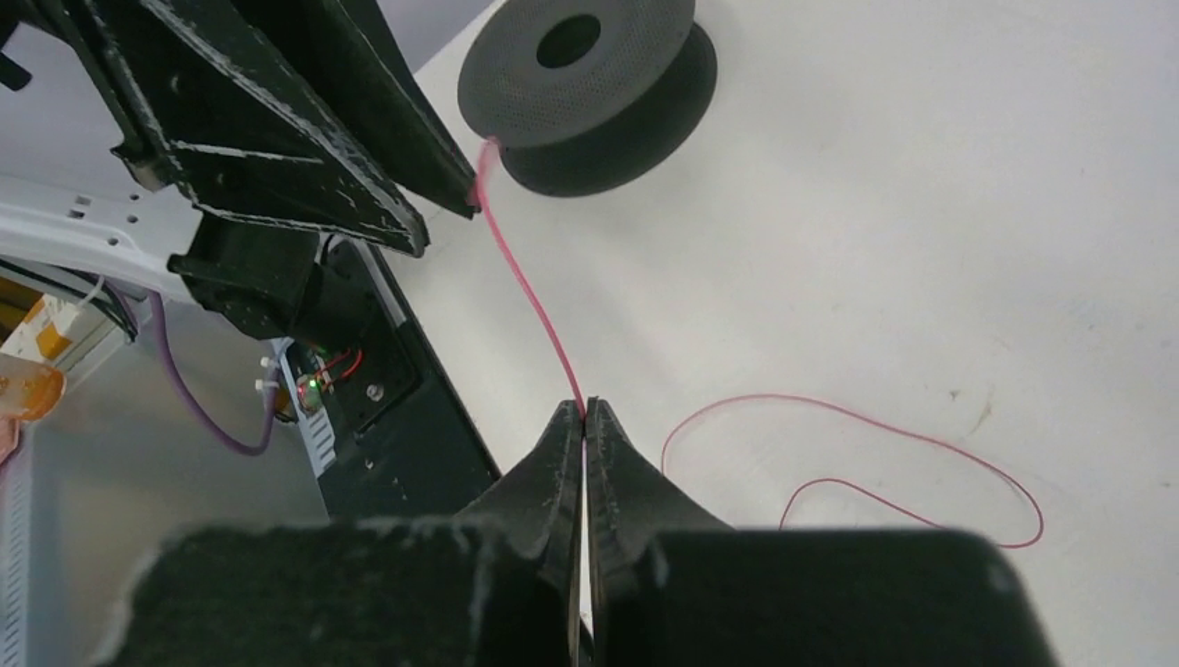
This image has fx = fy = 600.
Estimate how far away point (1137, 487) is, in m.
0.259
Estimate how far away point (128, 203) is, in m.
0.394
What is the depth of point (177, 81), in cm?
16.6
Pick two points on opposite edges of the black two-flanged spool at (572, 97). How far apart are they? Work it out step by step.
Physical size ≈ 19.6 cm
Edges: (459, 97), (711, 97)
Size in the image = 711 - 459 = 252 px
